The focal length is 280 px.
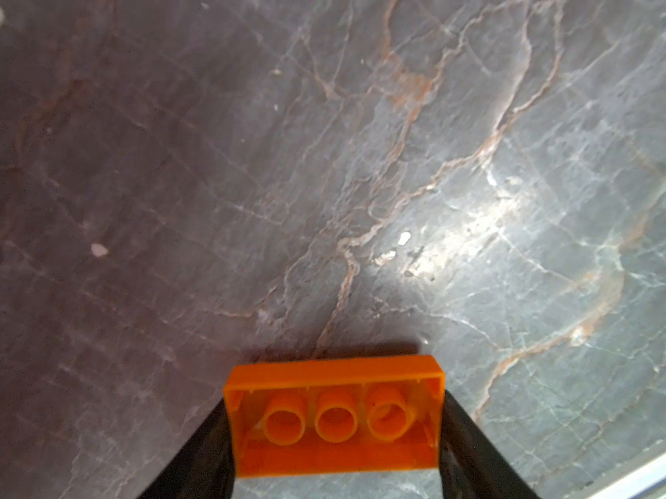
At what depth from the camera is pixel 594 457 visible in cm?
10.5

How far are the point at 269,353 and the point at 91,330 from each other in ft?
0.195

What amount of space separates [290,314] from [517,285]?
0.074 metres

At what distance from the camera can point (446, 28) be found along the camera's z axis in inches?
2.97

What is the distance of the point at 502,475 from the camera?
61 mm

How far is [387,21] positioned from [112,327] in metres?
0.122

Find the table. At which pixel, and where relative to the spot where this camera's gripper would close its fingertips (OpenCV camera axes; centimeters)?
(328, 173), offset (-0.1, -7.1, -1.1)

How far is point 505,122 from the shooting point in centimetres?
8.0

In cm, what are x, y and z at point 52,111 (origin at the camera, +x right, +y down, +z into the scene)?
(-8.0, -3.7, 8.0)

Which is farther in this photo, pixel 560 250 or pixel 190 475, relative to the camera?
pixel 560 250

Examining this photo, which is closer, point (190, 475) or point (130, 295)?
point (190, 475)

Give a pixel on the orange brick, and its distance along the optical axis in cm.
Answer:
(334, 417), 8.9 cm

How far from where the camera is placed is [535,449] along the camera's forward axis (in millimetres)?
104

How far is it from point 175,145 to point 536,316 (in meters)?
0.125

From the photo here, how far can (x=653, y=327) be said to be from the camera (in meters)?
0.094

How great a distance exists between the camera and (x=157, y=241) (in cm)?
8.8

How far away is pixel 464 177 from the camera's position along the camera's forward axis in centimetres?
8.4

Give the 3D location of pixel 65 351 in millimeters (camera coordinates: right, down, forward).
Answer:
(-90, 32, 96)
